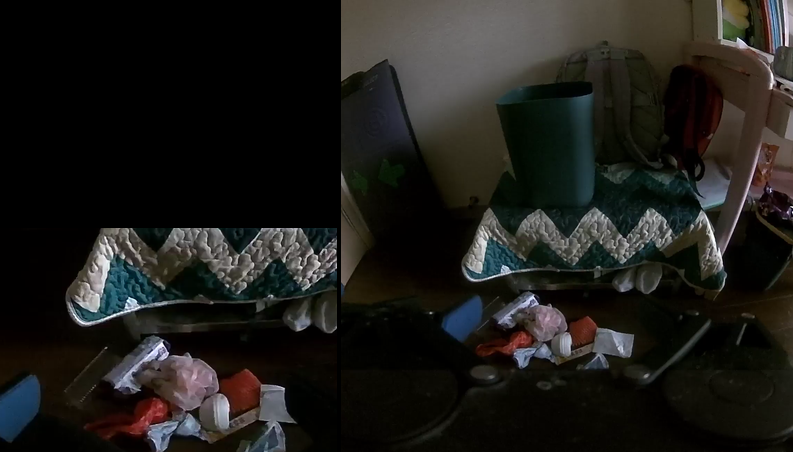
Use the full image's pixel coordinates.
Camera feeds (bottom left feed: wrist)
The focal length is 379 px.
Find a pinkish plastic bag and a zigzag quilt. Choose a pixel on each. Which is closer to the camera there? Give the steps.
Pinkish plastic bag: pixel (188, 378), depth ≈ 76.2 cm
Zigzag quilt: pixel (249, 261), depth ≈ 65.9 cm
Depths: 65.9 < 76.2
Closer: zigzag quilt
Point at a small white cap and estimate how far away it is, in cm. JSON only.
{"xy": [214, 410], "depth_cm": 75.7}
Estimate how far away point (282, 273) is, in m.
0.679
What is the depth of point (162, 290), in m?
0.722
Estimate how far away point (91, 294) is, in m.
0.651
